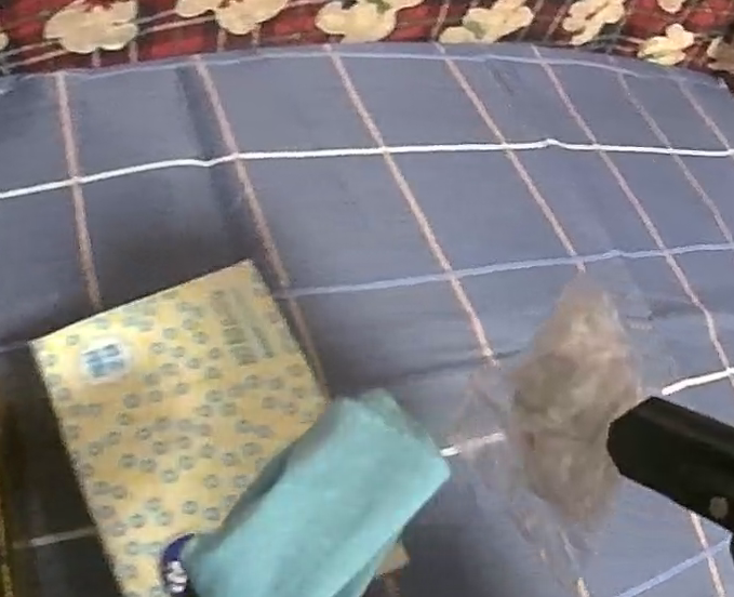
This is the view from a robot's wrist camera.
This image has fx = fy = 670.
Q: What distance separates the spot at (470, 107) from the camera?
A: Approximately 444 millimetres
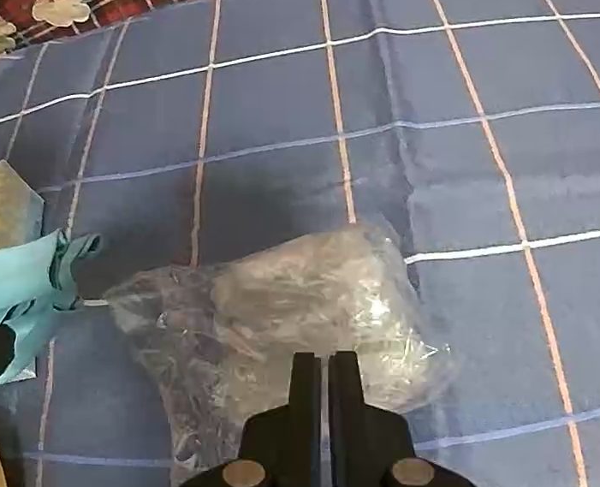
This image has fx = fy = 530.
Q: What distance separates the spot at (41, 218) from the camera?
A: Approximately 327 millimetres
